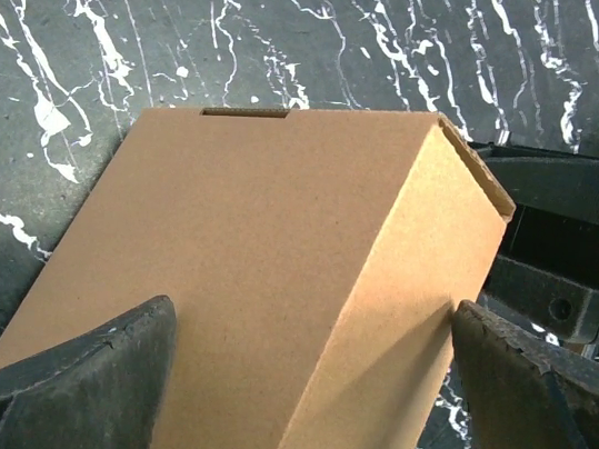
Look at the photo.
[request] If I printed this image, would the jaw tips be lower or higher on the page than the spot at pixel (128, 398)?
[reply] In the image, the jaw tips appear higher than the spot at pixel (128, 398).
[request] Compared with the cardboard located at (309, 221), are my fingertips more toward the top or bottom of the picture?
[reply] The fingertips are nearer the bottom of the picture than the cardboard located at (309, 221).
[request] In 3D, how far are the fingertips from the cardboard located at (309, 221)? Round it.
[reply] My estimate: 3 cm.
